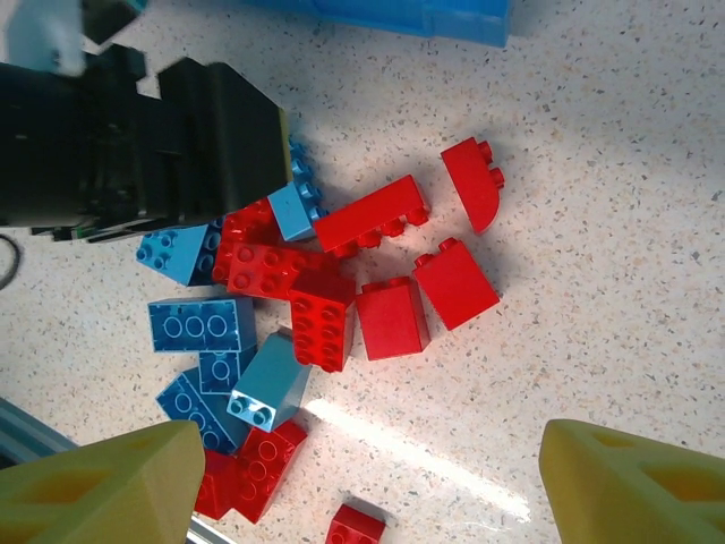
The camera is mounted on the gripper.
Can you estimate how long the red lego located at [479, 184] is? 1.7 inches.
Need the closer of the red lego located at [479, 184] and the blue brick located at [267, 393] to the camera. The red lego.
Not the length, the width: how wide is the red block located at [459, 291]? 1.2 inches.
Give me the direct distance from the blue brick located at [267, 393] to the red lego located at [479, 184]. 6.8 inches.
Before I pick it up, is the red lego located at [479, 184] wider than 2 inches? No.
